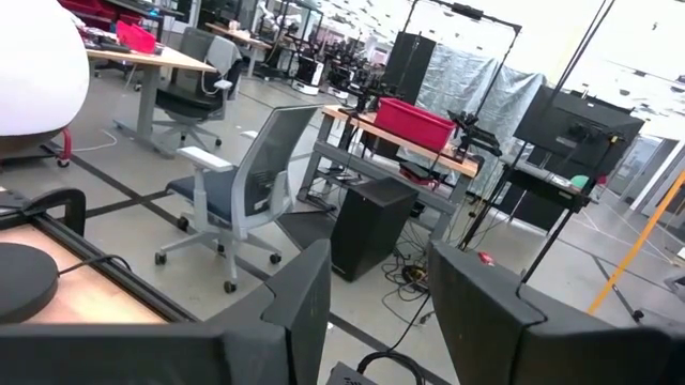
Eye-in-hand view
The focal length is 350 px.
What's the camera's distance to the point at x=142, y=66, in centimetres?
262.7 cm
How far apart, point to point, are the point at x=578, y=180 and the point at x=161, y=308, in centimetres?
243.4 cm
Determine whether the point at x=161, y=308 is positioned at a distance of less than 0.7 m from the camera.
yes
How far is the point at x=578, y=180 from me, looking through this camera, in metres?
2.163 m
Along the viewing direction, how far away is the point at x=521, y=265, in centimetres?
331.4 cm
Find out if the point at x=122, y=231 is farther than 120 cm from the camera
yes
